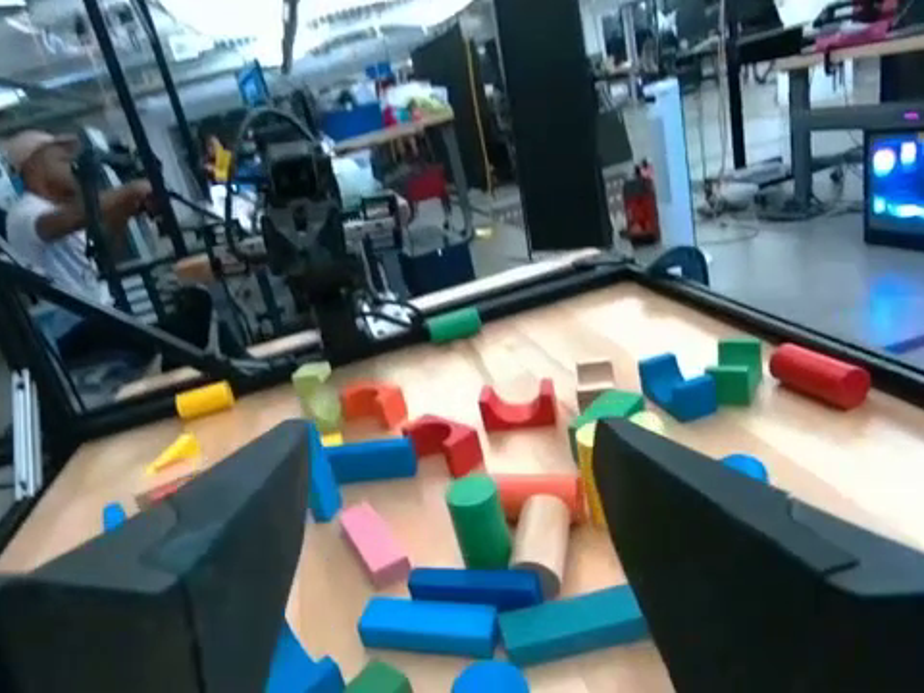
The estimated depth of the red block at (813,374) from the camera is 43.9 cm.
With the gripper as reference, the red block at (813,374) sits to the right.
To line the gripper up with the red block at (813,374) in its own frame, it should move 28.8 cm right and 11.8 cm down.
